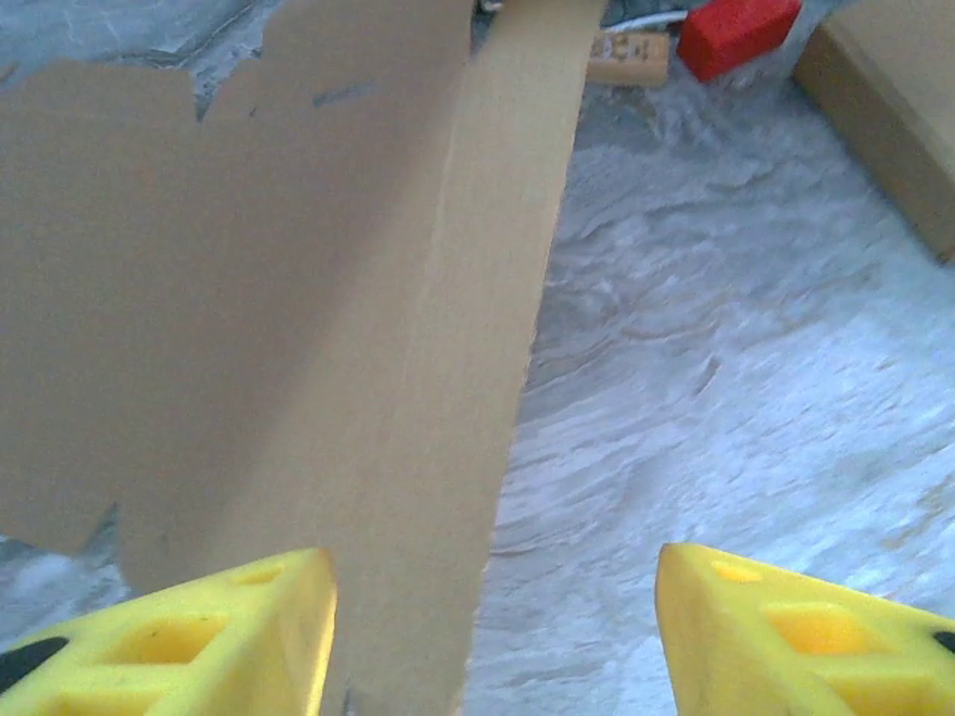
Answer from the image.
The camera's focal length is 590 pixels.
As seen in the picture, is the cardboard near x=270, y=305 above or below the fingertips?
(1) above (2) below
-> 1
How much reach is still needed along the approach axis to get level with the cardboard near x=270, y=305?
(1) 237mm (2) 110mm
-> 1
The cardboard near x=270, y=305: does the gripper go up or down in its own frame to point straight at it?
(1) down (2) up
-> 1
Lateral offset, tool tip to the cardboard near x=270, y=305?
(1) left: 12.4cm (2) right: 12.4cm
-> 1
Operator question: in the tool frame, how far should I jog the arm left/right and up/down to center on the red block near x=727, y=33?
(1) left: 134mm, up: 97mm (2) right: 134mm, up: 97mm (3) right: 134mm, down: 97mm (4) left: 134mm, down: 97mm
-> 2
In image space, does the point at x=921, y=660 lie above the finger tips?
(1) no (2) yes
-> 1
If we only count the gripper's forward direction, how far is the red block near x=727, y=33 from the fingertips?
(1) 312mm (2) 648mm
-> 1
